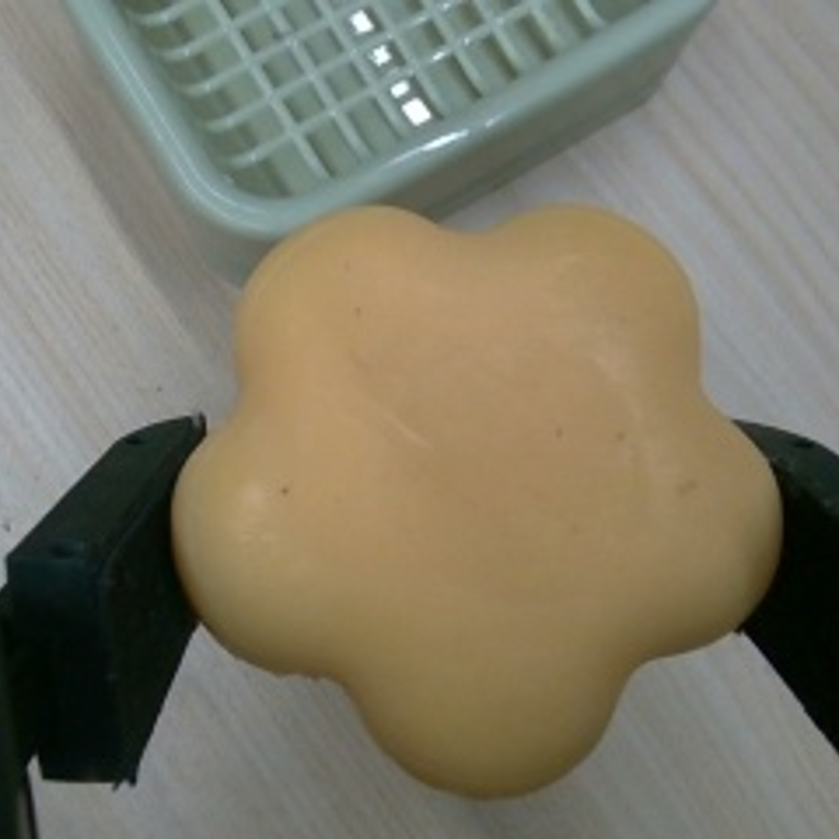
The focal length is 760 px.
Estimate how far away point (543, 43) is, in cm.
17.0
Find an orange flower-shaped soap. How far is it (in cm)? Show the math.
Position in the image: (480, 519)
Edge pixels: (244, 660), (687, 284)
Size in pixels = sqrt((687 - 244)^2 + (660 - 284)^2) = 581 px
True size ≈ 5.7 cm
Depth = focal length * true size / size in pixels = 760 * 5.7 / 581 = 7.5 cm
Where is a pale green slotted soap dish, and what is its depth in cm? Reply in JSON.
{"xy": [316, 106], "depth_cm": 16.4}
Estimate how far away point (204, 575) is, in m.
0.07
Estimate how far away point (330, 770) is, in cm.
15.9
